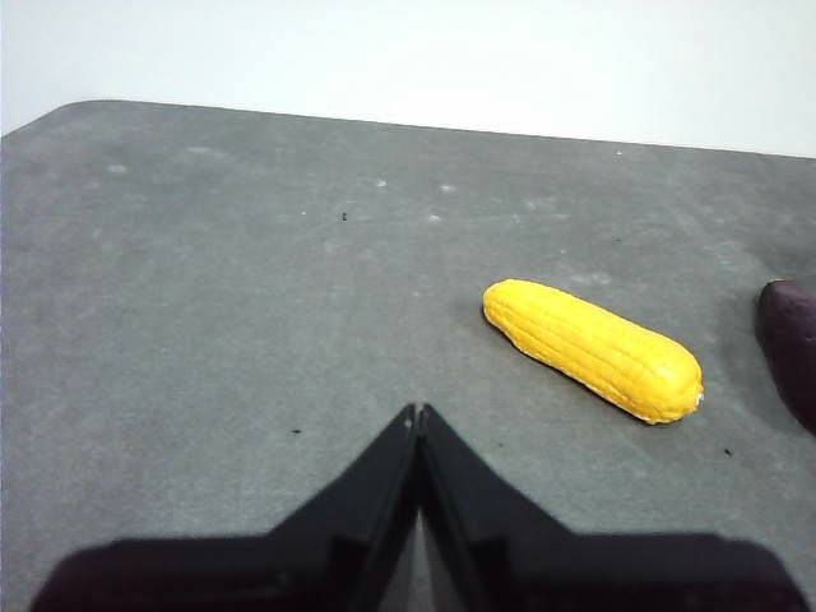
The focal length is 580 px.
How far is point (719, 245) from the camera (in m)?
0.494
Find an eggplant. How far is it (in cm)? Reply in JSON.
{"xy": [791, 346], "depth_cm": 34.5}
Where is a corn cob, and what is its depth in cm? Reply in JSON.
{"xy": [593, 348], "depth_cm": 30.9}
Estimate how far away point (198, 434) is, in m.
0.269
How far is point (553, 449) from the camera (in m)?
0.284
